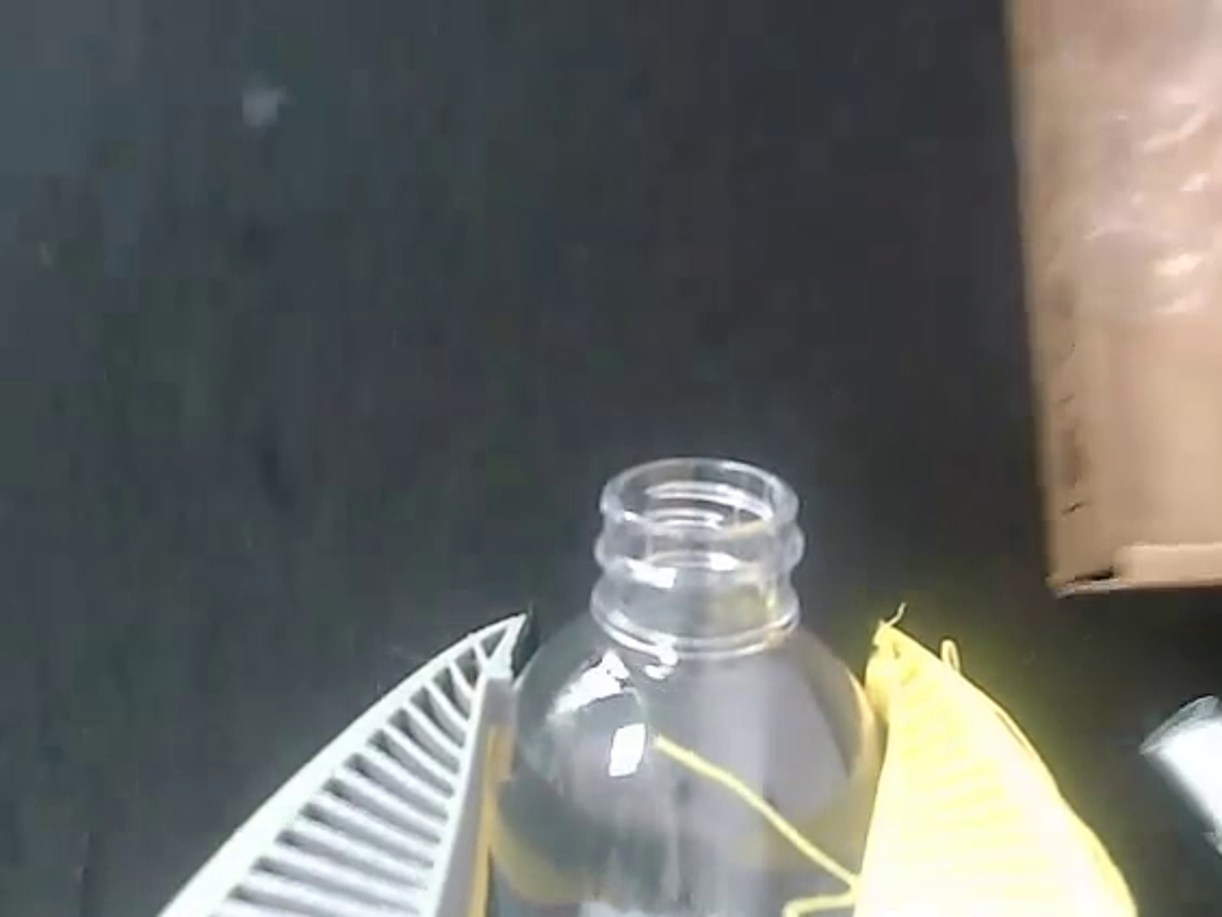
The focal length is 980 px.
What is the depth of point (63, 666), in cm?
26.6
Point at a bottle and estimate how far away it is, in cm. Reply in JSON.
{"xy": [681, 705], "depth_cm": 10.7}
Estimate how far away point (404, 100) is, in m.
0.27
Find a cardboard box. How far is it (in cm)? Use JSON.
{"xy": [1201, 141], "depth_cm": 23.6}
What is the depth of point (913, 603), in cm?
23.3
